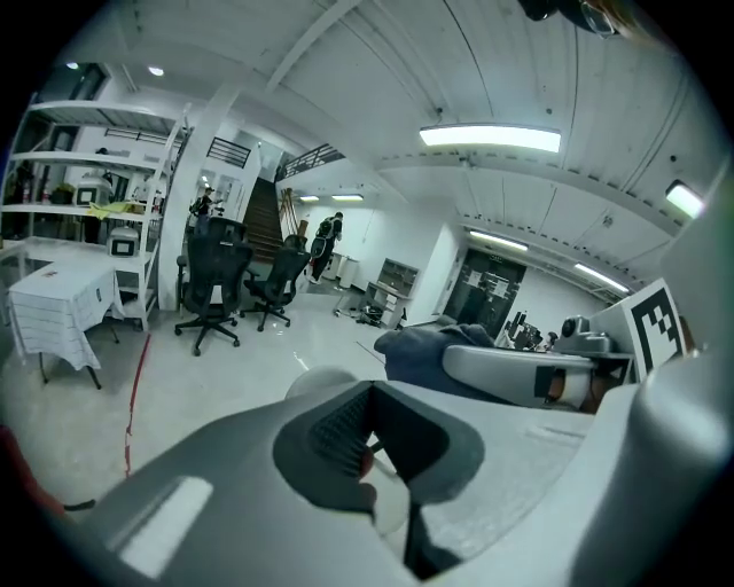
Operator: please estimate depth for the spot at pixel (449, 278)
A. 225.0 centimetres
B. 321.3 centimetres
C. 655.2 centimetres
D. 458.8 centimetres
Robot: D.
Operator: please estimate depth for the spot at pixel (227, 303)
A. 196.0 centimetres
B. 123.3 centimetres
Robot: B.
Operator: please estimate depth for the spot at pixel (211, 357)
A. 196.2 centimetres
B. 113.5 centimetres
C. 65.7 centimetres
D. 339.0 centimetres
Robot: B.
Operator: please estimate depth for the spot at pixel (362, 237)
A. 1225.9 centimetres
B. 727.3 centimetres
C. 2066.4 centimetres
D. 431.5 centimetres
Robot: D.
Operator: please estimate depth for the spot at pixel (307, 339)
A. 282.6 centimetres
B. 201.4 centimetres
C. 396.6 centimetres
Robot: B.
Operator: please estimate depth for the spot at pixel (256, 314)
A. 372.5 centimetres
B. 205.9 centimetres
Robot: B.
